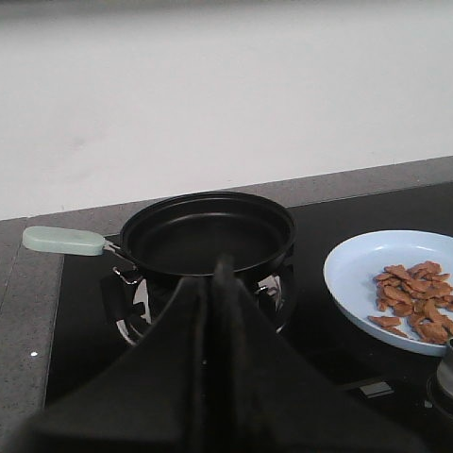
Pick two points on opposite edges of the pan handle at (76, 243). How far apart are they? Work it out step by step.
True span ≈ 8.3 cm
Edge pixels: (22, 234), (122, 251)
Span in the image = √((122 - 22)² + (251 - 234)²) = 101 px
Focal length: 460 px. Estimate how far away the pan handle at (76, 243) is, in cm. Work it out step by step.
Distance = focal length · true span / span in the image = 460 · 8.3 / 101 = 37.8 cm
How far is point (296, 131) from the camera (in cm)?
72.1
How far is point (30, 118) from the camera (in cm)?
62.3
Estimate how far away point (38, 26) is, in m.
0.576
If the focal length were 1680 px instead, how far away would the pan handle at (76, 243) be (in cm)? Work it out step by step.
Distance = focal length · true span / span in the image = 1680 · 8.3 / 101 = 138.1 cm
